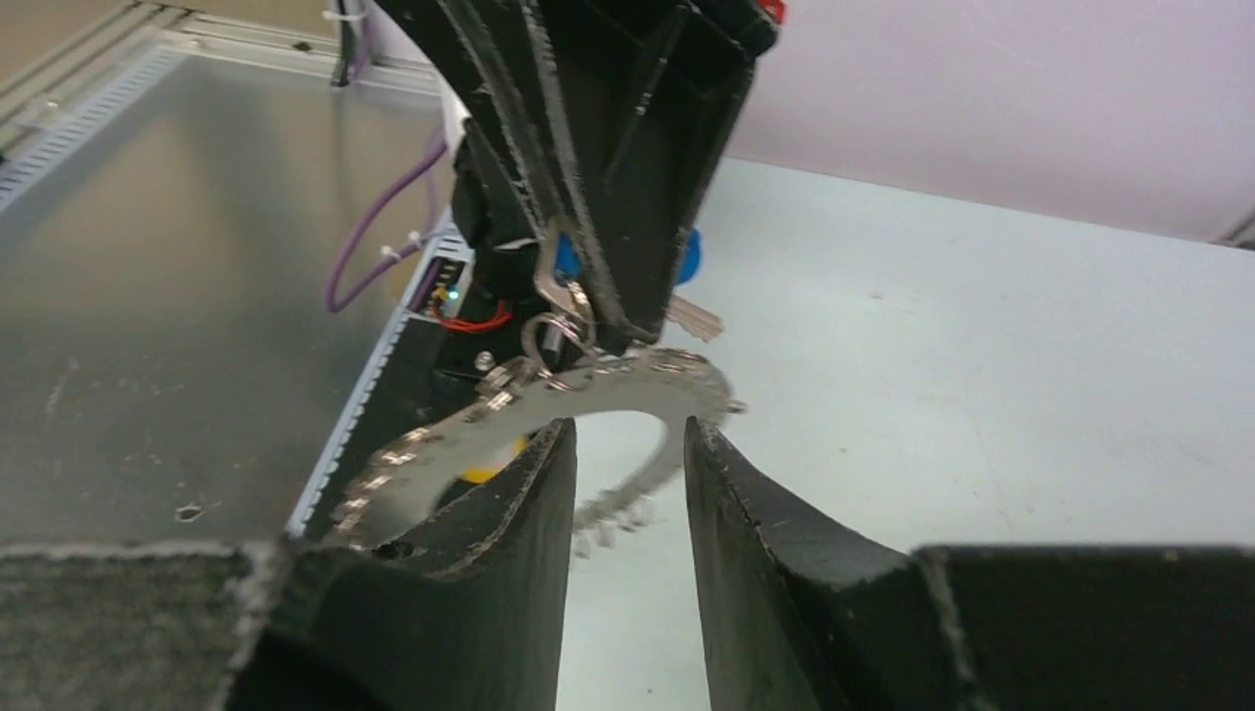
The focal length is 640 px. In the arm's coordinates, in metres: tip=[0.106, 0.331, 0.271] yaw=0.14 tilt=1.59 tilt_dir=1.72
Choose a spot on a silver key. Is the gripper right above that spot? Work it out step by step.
Silver key: pixel (690, 317)
Where the gripper would land: (574, 694)
Offset right in the image ≈ 0.014 m
Offset up in the image ≈ 0.030 m
Image right, in the arm's axes = (cos(yaw), sin(yaw)) = (cos(0.14), sin(0.14)) = (0.990, 0.140)
Image up, in the arm's axes = (-sin(yaw), cos(yaw)) = (-0.140, 0.990)
Move = offset right · image right + offset up · image up = 0.014 · (0.990, 0.140) + 0.030 · (-0.140, 0.990) = (0.010, 0.032) m
Target = tip + move = (0.106, 0.331) + (0.010, 0.032) = (0.116, 0.363) m
Length of the move = √(0.010² + 0.032²) = 0.034 m
Lined up (within 0.02 m)? 0.034 ≥ 0.02, so no
